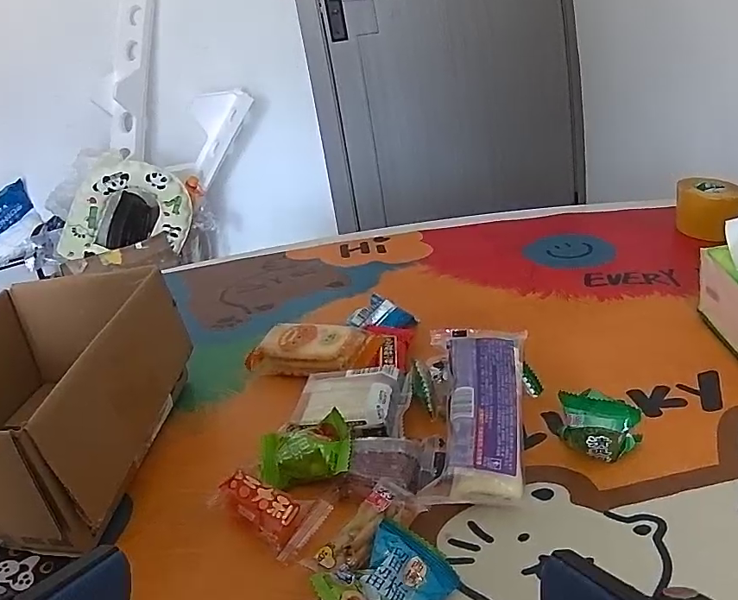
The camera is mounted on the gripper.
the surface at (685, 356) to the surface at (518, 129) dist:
1.772 m
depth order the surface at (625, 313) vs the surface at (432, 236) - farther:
the surface at (432, 236)
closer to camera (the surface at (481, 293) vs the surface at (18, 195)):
the surface at (481, 293)
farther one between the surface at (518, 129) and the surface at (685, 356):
the surface at (518, 129)
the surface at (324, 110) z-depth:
2.021 m
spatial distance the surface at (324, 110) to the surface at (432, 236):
1.431 m
